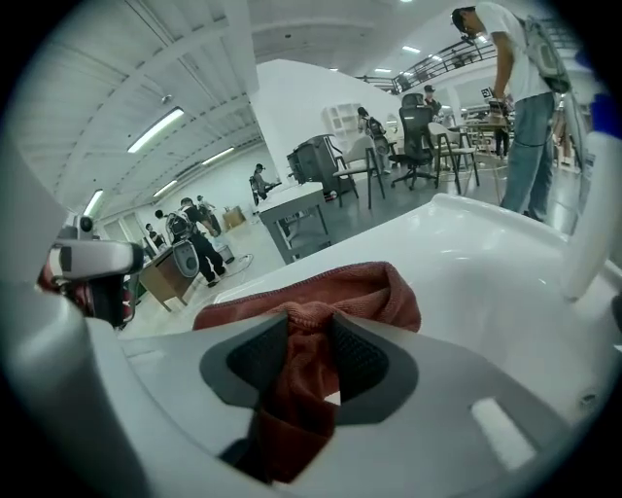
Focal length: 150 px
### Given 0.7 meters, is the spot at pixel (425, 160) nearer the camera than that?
no

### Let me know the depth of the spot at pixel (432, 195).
The spot at pixel (432, 195) sits about 1.3 meters away.

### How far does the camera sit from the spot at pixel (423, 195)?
Around 1.4 meters.

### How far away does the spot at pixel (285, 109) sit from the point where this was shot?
That's 2.5 meters.

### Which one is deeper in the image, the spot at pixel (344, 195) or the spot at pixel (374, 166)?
the spot at pixel (344, 195)

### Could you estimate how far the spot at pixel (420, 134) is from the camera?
The camera is 1.2 meters from the spot at pixel (420, 134).

